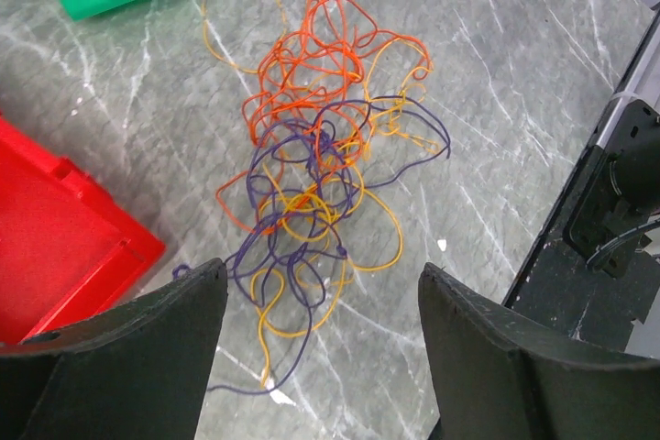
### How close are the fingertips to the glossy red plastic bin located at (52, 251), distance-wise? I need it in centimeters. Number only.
22.1

